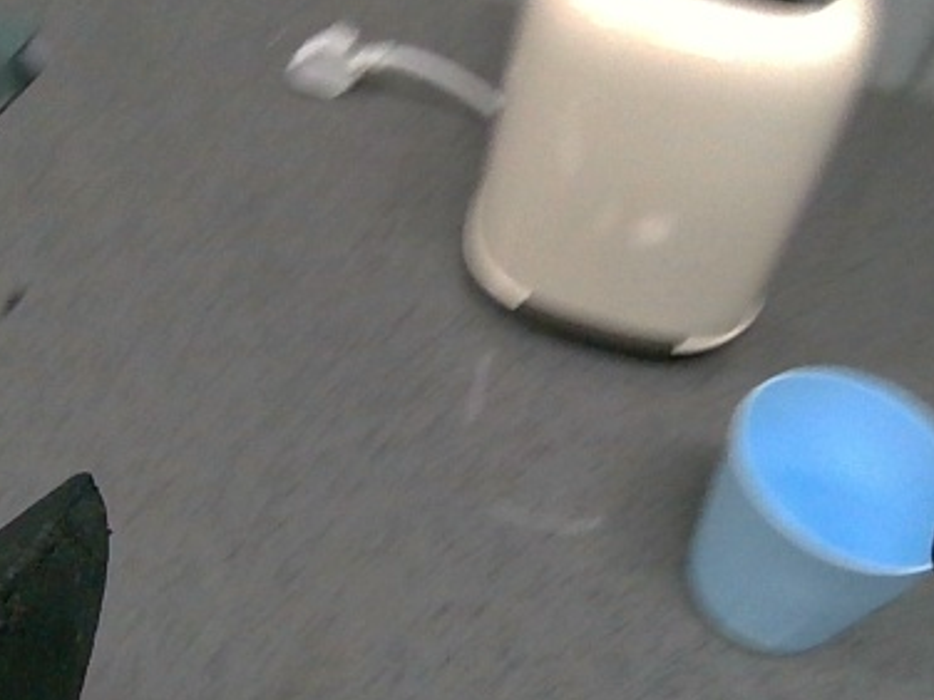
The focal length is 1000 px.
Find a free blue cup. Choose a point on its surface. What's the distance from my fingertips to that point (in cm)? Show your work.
Where the fingertips would meet: at (524, 512), depth ≈ 10.2 cm
Free blue cup: at (840, 467), depth ≈ 36.0 cm
Forward = object depth − fingertip depth = 36.0 − 10.2 = 25.8 cm
Right of the fingertips ≈ 14.2 cm
Down from the fingertips ≈ 3.1 cm
Total distance = √(forward² + right² + down²) = √(25.8² + 14.2² + 3.1²) = 29.6 cm
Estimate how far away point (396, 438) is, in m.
0.404
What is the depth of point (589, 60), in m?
0.355
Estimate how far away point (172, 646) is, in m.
0.337
